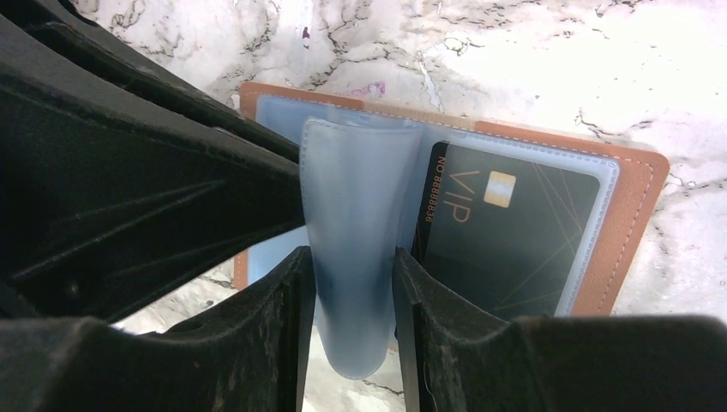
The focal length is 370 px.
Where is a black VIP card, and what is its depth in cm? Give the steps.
Pixel: (506, 209)
Edge pixels: (419, 217), (575, 253)
Size in pixels = sqrt((575 - 419)**2 + (253 - 217)**2) = 160 px
Real size ~ 5.3 cm
Depth = focal length * real size / size in pixels = 370 * 5.3 / 160 = 12.3 cm
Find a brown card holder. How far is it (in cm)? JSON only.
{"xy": [645, 165], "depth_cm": 11.5}
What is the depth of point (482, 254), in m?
0.133
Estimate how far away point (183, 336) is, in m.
0.063
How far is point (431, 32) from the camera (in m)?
0.132
